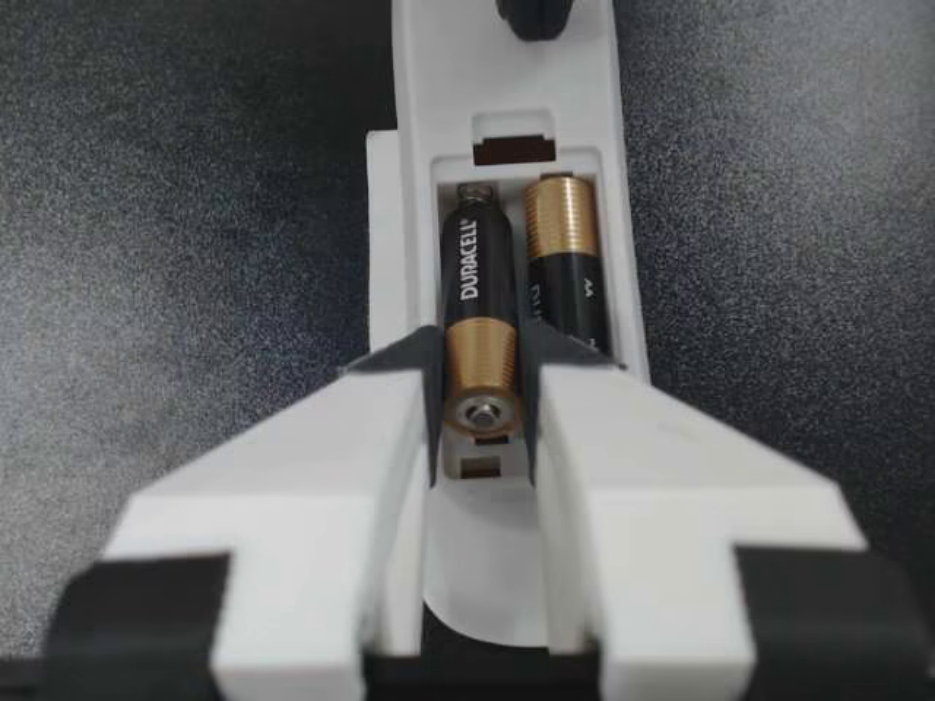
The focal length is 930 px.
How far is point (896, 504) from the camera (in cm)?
18.2
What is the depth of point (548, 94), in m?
0.179
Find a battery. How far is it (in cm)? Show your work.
Pixel: (566, 276)
Edges: (529, 269), (600, 261)
Size in pixels = √((600 − 529)² + (269 − 261)²) = 71 px
Real size ≈ 1.3 cm
Distance from the camera = focal length × real size ÷ size in pixels = 930 × 1.3 ÷ 71 = 17.0 cm
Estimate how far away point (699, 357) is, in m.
0.191
